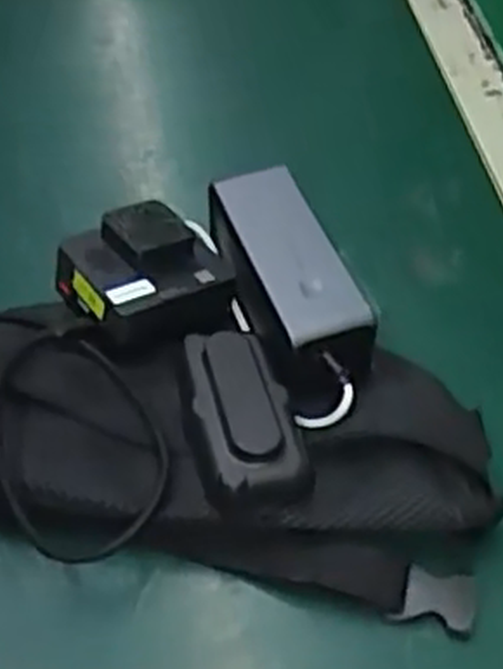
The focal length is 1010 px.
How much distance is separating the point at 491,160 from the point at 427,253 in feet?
0.32

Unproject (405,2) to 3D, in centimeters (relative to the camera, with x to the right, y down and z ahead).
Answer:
(11.2, -24.2, 72.7)

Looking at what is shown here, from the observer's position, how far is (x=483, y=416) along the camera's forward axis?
53.9 centimetres

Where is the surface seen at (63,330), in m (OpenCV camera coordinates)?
(-0.098, -0.002, 0.523)

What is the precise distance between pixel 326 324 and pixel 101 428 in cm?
12.3

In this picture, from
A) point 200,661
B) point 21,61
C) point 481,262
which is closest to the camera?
point 200,661

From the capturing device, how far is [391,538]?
479 millimetres

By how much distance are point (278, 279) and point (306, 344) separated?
3.7 cm

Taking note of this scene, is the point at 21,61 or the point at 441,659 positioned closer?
the point at 441,659

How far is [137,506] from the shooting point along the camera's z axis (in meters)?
0.48

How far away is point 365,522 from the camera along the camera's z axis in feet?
1.56

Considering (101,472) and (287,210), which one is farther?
(287,210)

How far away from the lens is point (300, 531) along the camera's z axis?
1.563 ft

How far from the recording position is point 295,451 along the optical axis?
47.6 cm

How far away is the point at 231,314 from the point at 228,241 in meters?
0.04

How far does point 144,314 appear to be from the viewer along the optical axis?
0.53 m

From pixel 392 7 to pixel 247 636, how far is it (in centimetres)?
46.4

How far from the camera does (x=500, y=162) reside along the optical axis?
2.163ft

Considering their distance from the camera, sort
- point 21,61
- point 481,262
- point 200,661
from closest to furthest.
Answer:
point 200,661
point 481,262
point 21,61

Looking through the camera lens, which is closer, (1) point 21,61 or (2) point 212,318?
(2) point 212,318

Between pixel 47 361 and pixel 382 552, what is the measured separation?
0.619ft

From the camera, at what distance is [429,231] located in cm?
62.3

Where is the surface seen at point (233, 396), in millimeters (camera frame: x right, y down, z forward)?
(-9, 30, 498)
